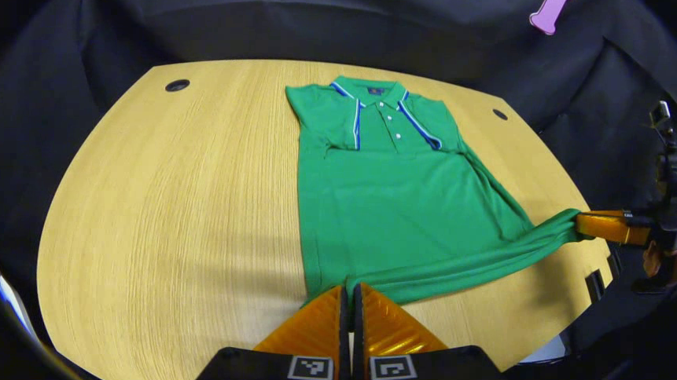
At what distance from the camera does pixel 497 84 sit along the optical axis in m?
0.63

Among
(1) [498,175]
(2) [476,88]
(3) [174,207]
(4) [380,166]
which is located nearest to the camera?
(3) [174,207]

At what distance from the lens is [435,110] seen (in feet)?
1.59

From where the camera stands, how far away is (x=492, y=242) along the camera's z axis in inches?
10.73

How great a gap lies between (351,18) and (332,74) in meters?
0.17

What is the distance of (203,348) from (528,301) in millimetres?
372

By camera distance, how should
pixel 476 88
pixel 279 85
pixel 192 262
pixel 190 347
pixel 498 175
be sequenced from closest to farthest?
pixel 190 347 < pixel 192 262 < pixel 498 175 < pixel 279 85 < pixel 476 88

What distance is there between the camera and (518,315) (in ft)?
0.69

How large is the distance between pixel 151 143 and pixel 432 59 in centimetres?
67.2

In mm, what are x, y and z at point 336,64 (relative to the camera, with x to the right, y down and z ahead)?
(-9, -358, 561)

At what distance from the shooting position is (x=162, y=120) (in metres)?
0.33

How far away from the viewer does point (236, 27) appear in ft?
1.41

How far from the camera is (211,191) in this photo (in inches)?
10.42

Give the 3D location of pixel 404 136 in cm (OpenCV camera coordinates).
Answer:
(10.6, -10.0, 39.0)

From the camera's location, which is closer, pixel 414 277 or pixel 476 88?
pixel 414 277

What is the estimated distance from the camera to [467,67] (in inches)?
22.60

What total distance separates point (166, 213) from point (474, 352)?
298 mm

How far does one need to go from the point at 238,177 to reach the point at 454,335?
311mm

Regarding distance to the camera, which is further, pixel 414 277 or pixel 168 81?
pixel 168 81

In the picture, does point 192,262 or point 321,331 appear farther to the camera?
point 192,262

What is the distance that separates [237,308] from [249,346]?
0.135 ft

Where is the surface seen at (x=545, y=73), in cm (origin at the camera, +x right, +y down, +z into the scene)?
(70.3, -46.5, 55.4)

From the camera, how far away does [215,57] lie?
0.49 m
